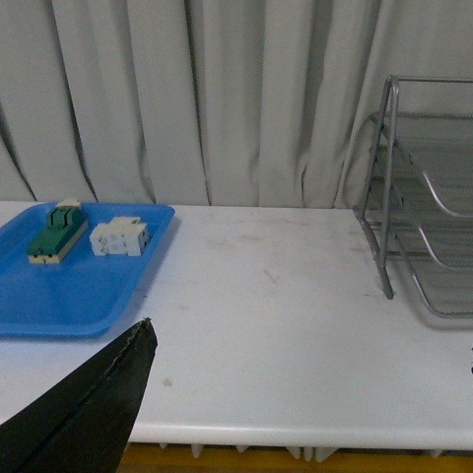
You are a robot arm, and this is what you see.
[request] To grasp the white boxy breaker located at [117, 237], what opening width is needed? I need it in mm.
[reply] Around 87 mm, I'd say.
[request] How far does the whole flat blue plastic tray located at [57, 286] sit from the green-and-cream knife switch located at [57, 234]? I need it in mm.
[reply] roughly 107 mm
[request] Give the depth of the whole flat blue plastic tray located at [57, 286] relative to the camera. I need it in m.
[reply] I'd say 0.542 m.
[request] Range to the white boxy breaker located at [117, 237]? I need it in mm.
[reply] Close to 596 mm.
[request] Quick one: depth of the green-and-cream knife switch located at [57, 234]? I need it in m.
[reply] 0.610 m from the camera.
